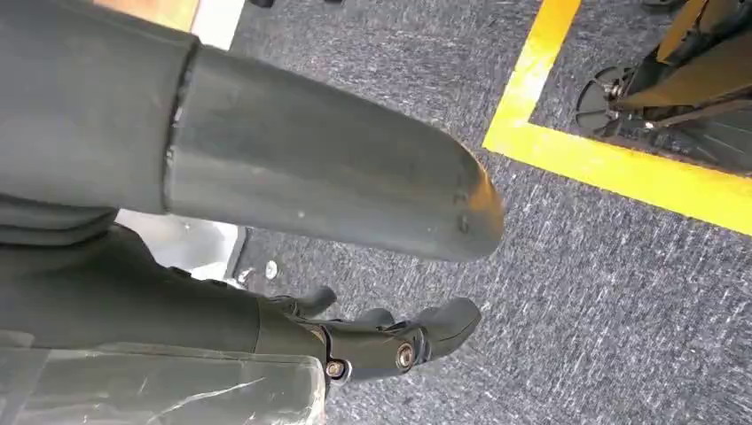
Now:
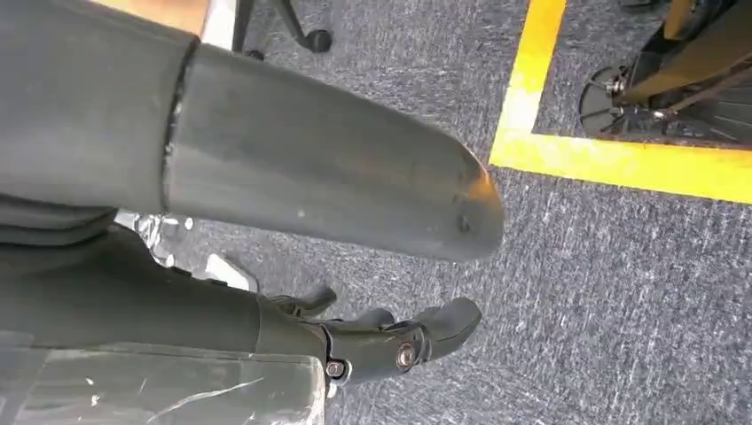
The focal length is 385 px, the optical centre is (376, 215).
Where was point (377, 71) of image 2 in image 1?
[386, 32]
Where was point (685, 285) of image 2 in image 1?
[641, 292]
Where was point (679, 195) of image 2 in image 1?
[654, 206]
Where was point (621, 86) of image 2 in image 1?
[619, 91]
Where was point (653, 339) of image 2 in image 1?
[602, 336]
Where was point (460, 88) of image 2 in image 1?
[466, 64]
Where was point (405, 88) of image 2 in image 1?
[412, 55]
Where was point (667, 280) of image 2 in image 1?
[626, 285]
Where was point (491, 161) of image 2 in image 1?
[484, 144]
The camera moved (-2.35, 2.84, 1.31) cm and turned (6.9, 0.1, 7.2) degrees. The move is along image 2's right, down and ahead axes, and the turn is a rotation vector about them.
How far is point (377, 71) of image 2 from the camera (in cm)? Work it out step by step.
In image 1: (386, 32)
Lens distortion: small
Corrected for the turn = (386, 32) rotated by (-6.9, -0.1, -7.2) degrees = (366, 86)
Disparity in y = 86 - 71 = 15 px
Pixels from centre = 86 - 215 = -129 px
Depth = (focal length · move down - pixels from centre · move ahead) / disparity = (385 · 2.84 - (-129) · 1.31) / 15 = (1093.4 - (-168.99)) / 15 = 1262.39 / 15 = 84.2 cm
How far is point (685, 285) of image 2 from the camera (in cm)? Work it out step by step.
In image 1: (641, 292)
Lens distortion: small
Corrected for the turn = (641, 292) rotated by (-6.9, -0.1, -7.2) degrees = (658, 306)
Disparity in x = 658 - 685 = -27 px
Pixels from centre = 658 - 376 = 282 px
Depth = (focal length · move right - pixels from centre · move ahead) / disparity = (385 · (-2.35) - 282 · 1.31) / (-27) = (-904.75 - 369.42) / (-27) = -1274.17 / (-27) = 47.2 cm
